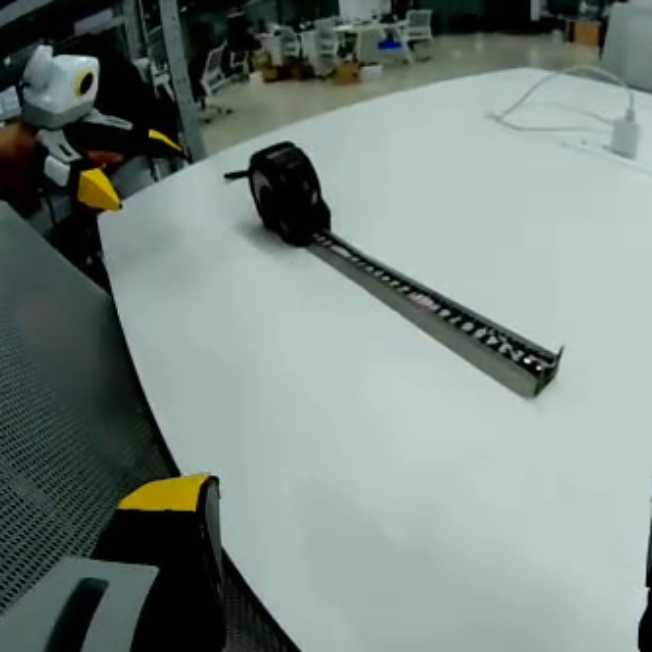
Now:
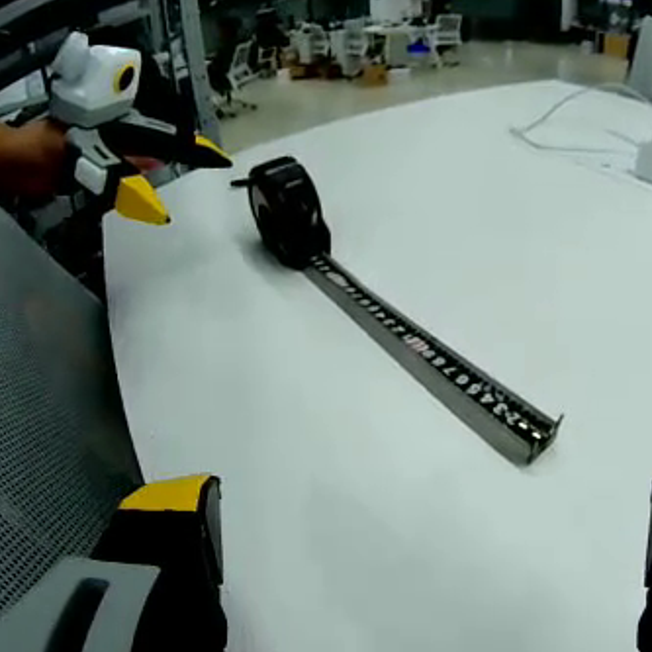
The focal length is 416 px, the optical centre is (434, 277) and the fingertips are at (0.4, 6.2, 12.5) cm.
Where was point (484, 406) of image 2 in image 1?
[490, 346]
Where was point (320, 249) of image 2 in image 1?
[320, 226]
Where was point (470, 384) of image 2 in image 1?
[476, 330]
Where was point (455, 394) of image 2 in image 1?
[462, 339]
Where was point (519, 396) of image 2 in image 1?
[521, 336]
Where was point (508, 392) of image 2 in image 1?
[510, 333]
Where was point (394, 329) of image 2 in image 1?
[399, 289]
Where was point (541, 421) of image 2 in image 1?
[543, 355]
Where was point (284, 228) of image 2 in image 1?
[285, 208]
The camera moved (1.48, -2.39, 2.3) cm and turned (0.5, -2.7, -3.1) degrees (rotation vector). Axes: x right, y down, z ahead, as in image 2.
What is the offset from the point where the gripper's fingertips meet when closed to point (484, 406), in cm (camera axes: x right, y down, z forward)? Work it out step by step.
Match in image 1: (490, 346)
Lens distortion: small
Corrected for the turn = (490, 346) rotated by (-0.5, 2.7, 3.1) degrees = (506, 354)
Disparity in y = 354 - 406 = -52 px
Pixels from centre = 354 - 277 = 77 px
Depth = (focal length × move down - pixels from centre × move ahead) / disparity = (416 × (-2.39) - 77 × 2.3) / (-52) = (-994.24 - 177.1) / (-52) = -1171.34 / (-52) = 22.5 cm
Right of the camera ≈ 2.8 cm
Down from the camera ≈ 7.3 cm
Offset = (right, down, depth) - fingertips = (2.8, 7.3, 22.5) - (0.4, 6.2, 12.5) = (2.4, 1.1, 10.0) cm
Would the fingertips close on that exact spot? no
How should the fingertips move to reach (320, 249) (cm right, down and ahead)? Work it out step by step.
Match in image 1: (320, 226)
Lens distortion: small
Corrected for the turn = (320, 226) rotated by (-0.5, 2.7, 3.1) degrees = (344, 225)
Disparity in x = 344 - 320 = 24 px
Pixels from centre = 344 - 434 = -90 px
Depth = (focal length × move right - pixels from centre × move ahead) / disparity = (416 × 1.48 - (-90) × 2.3) / 24 = (615.68 - (-207)) / 24 = 822.68 / 24 = 34.3 cm
Right of the camera ≈ -9.7 cm
Down from the camera ≈ -2.3 cm
Offset = (right, down, depth) - fingertips = (-9.7, -2.3, 34.3) - (0.4, 6.2, 12.5) = (-10.1, -8.5, 21.8) cm
Would the fingertips close on that exact spot? no
